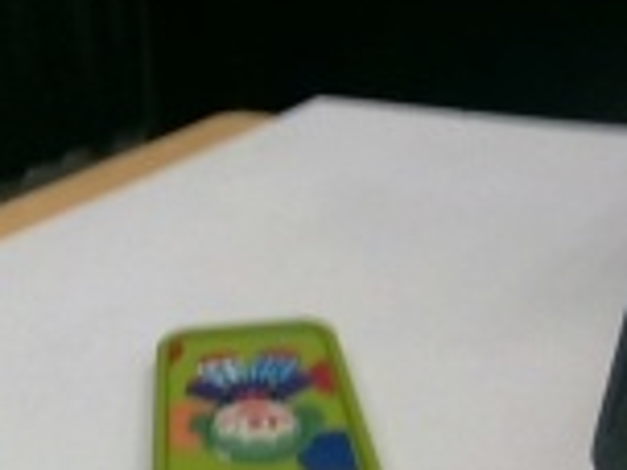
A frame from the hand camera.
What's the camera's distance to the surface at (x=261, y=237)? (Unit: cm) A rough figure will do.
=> Approx. 51 cm.
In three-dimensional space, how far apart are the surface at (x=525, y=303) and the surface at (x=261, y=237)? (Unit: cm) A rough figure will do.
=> Approx. 15 cm.
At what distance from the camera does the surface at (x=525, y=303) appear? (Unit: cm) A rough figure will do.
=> Approx. 43 cm.
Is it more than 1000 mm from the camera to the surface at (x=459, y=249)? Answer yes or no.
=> No.
